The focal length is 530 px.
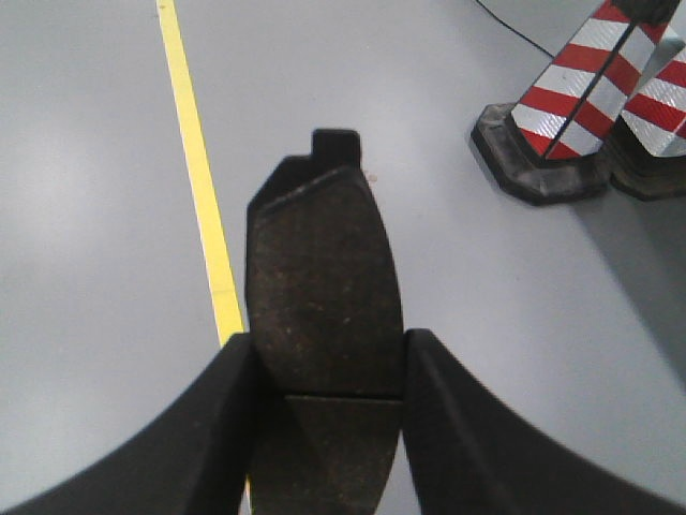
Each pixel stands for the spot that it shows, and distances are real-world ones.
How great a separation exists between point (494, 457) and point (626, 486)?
1.6cm

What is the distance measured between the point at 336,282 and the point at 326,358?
0.053 feet

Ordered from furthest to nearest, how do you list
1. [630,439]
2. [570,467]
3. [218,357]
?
[630,439] → [218,357] → [570,467]

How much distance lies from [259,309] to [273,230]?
1.7cm

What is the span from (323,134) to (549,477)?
0.076 metres

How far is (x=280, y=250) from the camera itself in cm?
10.3

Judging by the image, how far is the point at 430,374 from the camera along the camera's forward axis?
0.095 meters

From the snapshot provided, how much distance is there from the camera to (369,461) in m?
0.112

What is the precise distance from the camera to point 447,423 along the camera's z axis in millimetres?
84

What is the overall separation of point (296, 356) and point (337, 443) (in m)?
0.021

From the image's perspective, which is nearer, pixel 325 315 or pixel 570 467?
pixel 570 467

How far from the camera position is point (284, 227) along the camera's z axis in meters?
0.102

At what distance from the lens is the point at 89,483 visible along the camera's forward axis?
65 mm

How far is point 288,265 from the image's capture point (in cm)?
10.4

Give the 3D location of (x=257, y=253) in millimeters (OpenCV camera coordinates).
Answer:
(-14, 4, 104)

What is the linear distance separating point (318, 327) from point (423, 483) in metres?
0.035

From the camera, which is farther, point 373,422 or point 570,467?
point 373,422

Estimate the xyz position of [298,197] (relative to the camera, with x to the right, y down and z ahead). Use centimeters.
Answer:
(-0.6, -0.7, 10.5)

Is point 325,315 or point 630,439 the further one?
point 630,439

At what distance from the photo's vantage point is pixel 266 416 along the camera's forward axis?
0.110m

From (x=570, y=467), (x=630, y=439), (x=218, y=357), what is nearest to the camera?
(x=570, y=467)

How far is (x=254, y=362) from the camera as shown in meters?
0.105

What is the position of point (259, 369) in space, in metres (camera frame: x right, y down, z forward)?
(-0.014, 0.028, 0.108)
